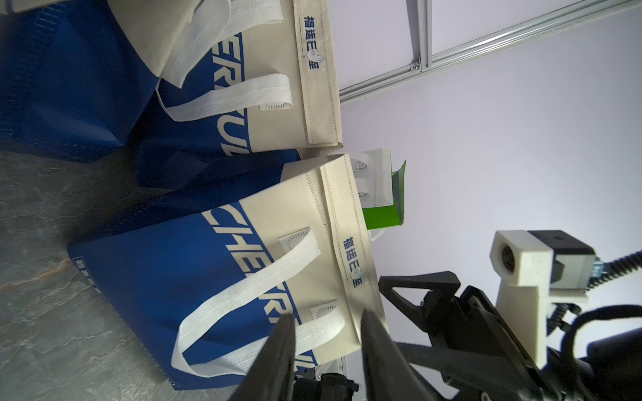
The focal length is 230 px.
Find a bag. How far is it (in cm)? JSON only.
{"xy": [172, 262], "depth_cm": 17.3}
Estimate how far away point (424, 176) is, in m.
0.711
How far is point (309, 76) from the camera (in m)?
0.220
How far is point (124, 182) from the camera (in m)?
0.267
